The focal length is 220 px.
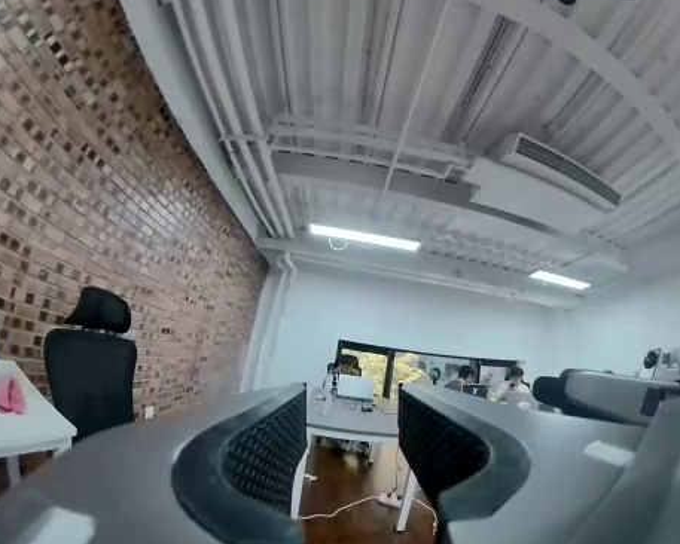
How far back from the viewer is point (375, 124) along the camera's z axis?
1.583 metres

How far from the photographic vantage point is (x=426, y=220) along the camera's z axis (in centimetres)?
264.3

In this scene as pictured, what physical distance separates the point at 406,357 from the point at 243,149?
11.341 ft

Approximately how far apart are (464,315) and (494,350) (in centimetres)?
85.5

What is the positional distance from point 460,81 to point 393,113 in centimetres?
53.8

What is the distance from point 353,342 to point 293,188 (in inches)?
91.77

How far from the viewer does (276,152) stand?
2.012 metres

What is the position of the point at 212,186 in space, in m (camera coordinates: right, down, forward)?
(-1.099, -0.733, 1.724)

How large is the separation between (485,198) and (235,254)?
8.398 feet

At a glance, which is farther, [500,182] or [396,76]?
[500,182]

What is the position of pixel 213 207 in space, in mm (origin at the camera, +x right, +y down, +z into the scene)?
(-1126, -576, 1823)

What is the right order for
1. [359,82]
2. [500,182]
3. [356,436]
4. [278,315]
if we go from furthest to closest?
[278,315], [500,182], [359,82], [356,436]

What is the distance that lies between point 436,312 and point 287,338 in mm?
2403

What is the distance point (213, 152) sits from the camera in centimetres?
159.8

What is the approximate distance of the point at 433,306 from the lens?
348.6cm

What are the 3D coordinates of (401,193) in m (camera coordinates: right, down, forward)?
(0.540, -0.703, 1.900)

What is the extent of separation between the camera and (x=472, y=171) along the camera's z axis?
56.44 inches

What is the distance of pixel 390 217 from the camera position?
2747mm

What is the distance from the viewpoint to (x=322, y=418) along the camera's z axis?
1.255 m

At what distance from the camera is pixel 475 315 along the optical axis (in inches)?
135.99

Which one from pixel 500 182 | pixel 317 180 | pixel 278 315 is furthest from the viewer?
pixel 278 315

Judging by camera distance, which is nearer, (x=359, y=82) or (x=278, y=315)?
(x=359, y=82)
